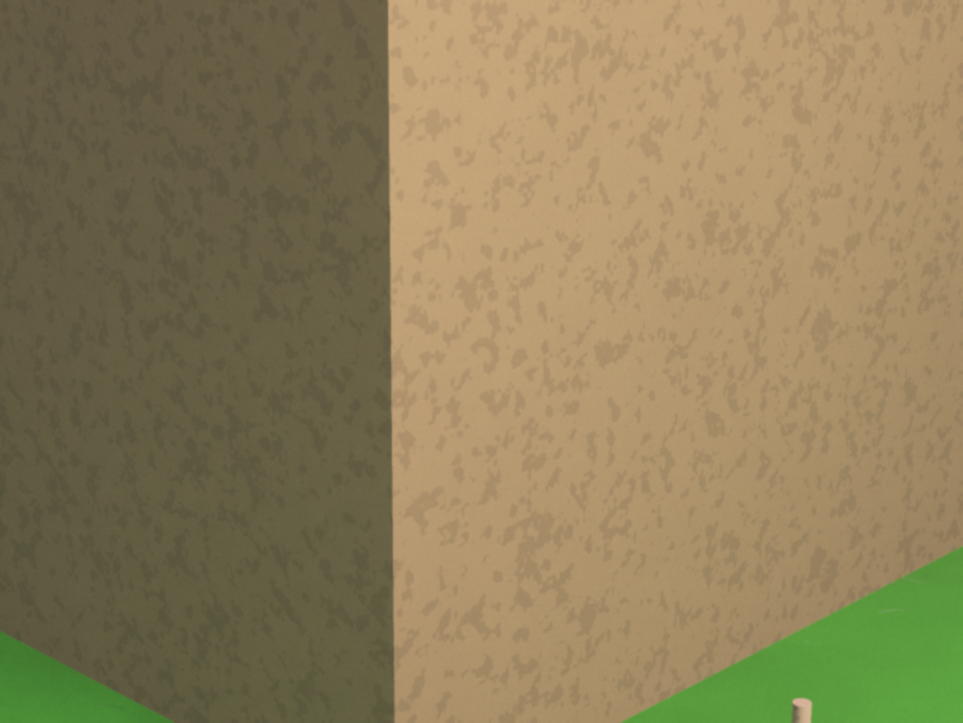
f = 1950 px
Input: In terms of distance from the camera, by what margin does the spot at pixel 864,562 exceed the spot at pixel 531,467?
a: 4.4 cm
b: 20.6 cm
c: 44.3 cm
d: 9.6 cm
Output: d
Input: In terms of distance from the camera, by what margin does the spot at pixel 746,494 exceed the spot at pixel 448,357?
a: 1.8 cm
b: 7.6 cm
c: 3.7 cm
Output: b
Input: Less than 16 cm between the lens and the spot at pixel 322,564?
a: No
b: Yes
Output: a
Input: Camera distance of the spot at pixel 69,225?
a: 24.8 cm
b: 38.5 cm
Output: b
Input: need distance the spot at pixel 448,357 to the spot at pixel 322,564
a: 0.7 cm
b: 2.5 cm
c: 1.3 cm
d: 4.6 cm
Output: d
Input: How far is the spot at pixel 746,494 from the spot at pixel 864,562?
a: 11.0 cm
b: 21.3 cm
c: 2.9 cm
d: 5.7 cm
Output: d
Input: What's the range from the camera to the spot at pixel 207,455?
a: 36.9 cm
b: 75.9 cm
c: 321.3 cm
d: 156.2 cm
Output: a
